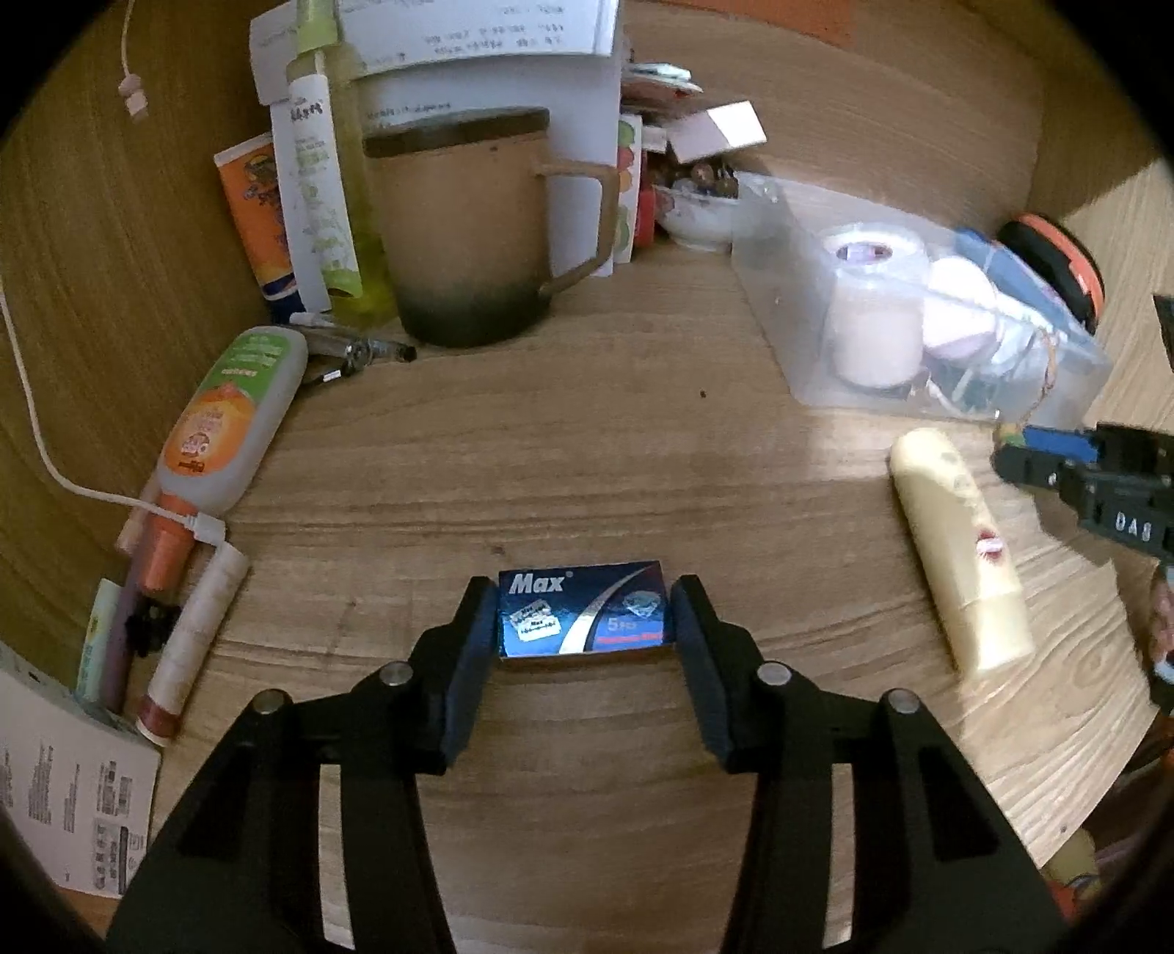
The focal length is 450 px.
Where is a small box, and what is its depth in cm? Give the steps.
Pixel: (569, 610)
Endpoints: (579, 566), (585, 653)
Size in pixels = √((585 - 579)² + (653 - 566)²) = 87 px
True size ≈ 2.3 cm
Distance from the camera = focal length · true size / size in pixels = 450 · 2.3 / 87 = 11.9 cm
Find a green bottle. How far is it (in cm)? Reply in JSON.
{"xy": [323, 170], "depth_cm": 16.1}
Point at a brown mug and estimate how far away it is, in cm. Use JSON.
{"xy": [458, 183], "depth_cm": 14.9}
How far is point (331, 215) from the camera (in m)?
0.18
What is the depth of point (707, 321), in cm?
23.8
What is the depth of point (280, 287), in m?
0.23
